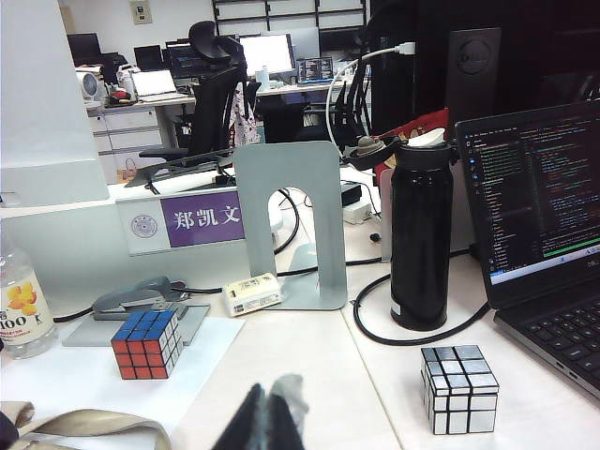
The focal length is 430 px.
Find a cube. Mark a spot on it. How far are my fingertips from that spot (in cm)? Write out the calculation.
Where the fingertips would meet: pixel (265, 389), depth: about 9.6 cm
Cube: pixel (146, 344), depth: about 49.0 cm
Forward = object depth - fingertip depth = 49.0 - 9.6 = 39.4 cm
Right of the fingertips: about -17.3 cm
Down from the fingertips: about 10.1 cm
Distance = sqrt(forward^2 + right^2 + down^2) = sqrt(39.4^2 + (-17.3)^2 + 10.1^2) = 44.2 cm
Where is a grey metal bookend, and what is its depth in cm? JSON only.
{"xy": [307, 166], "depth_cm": 59.5}
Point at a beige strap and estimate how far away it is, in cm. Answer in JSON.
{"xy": [82, 422], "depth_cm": 43.8}
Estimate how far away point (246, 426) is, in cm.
8.0
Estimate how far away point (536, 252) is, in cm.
56.6
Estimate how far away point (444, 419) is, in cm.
40.0
